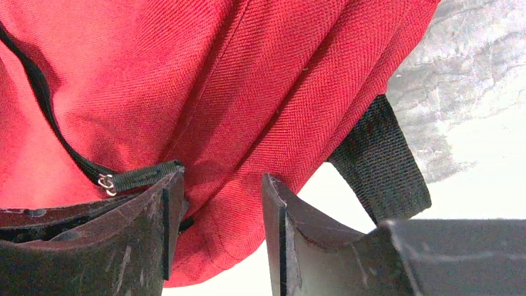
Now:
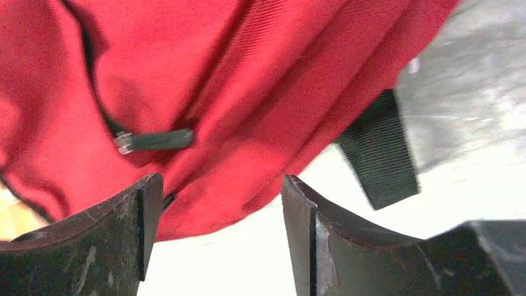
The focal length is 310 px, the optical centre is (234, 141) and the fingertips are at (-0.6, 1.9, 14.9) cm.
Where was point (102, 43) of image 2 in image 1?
[56, 77]
